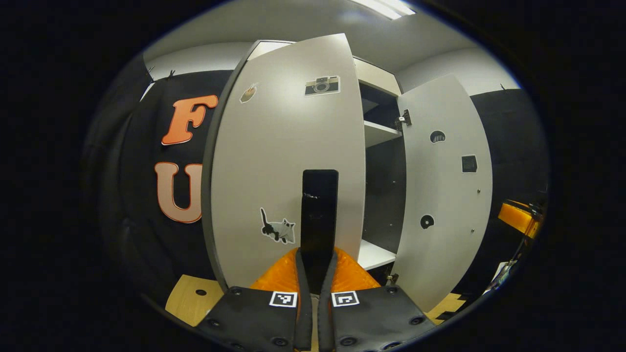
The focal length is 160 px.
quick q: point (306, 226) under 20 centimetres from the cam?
Yes
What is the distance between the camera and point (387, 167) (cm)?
45.3 centimetres
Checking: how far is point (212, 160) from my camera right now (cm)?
14.4 centimetres
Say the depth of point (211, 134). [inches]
5.6 inches
